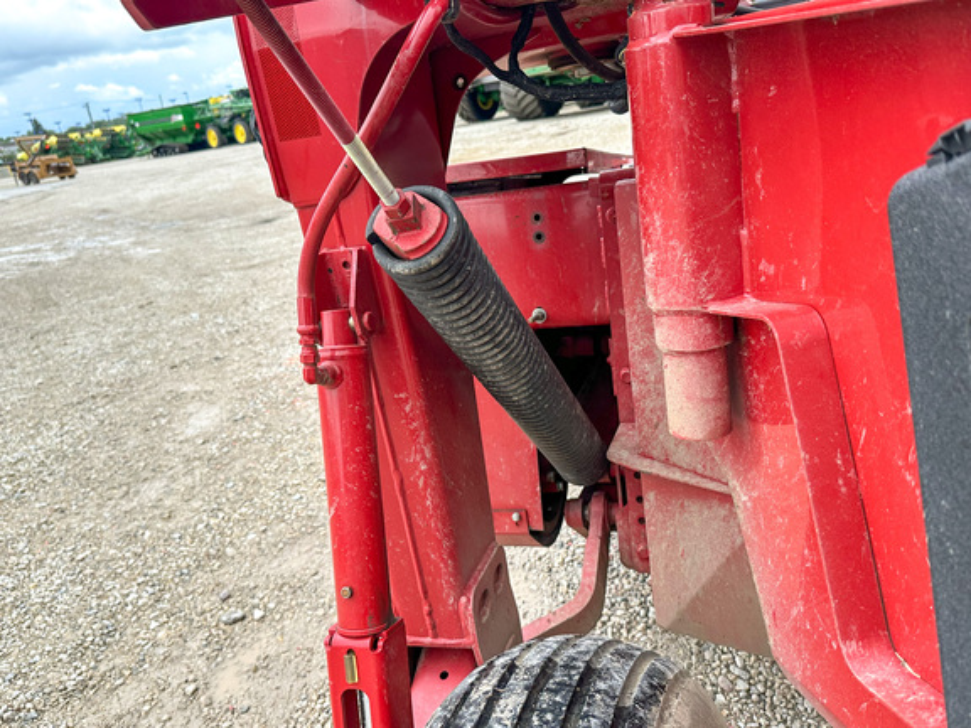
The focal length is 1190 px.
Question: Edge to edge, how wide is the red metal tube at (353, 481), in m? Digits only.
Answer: 0.06

